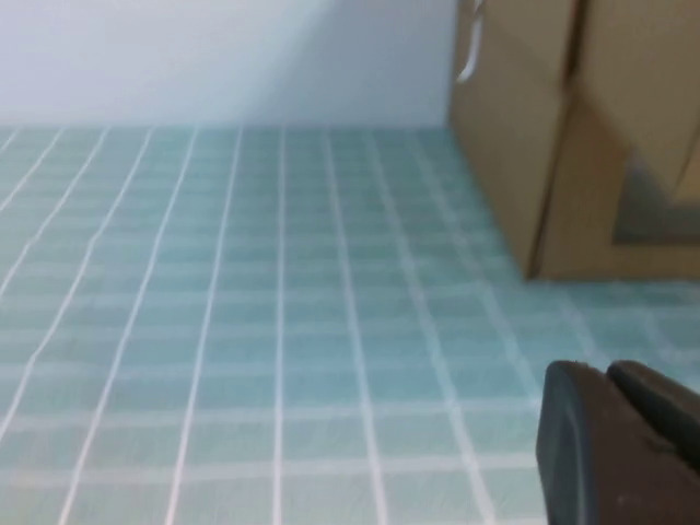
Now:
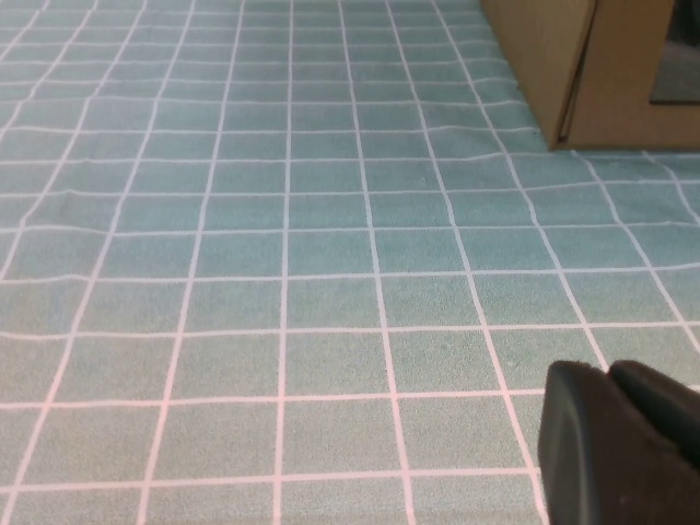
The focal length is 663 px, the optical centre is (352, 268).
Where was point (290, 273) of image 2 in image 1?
[284, 411]
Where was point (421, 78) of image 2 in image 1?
[404, 212]
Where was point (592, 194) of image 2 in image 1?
[566, 323]
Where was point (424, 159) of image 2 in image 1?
[408, 289]
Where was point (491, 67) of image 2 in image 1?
[468, 200]
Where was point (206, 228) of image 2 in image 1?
[203, 364]
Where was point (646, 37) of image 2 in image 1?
[605, 182]
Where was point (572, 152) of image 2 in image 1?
[547, 282]
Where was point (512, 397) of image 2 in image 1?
out of view
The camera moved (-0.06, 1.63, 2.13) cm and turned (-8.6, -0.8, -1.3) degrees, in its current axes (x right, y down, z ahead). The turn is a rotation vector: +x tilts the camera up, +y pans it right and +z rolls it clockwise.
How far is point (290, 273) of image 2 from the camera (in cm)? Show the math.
In image 1: (284, 411)
Lens distortion: small
Without the rotation = (284, 411) rotated by (8.6, 0.8, 1.3) degrees = (293, 308)
Disparity in y = 308 − 273 = 35 px
Pixels from centre = 308 − 268 = 40 px
Depth = (focal length × move down − pixels from centre × move ahead) ÷ disparity = (663 × 1.63 − 40 × 2.13) ÷ 35 = (1080.69 − 85.2) ÷ 35 = 995.49 ÷ 35 = 28.4 cm
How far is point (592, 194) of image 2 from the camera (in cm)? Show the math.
In image 1: (566, 323)
Lens distortion: small
Without the rotation = (566, 323) rotated by (8.6, 0.8, 1.3) degrees = (576, 228)
Disparity in y = 228 − 194 = 34 px
Pixels from centre = 228 − 268 = -40 px
Depth = (focal length × move down − pixels from centre × move ahead) ÷ disparity = (663 × 1.63 − (-40) × 2.13) ÷ 34 = (1080.69 − (-85.2)) ÷ 34 = 1165.89 ÷ 34 = 34.3 cm
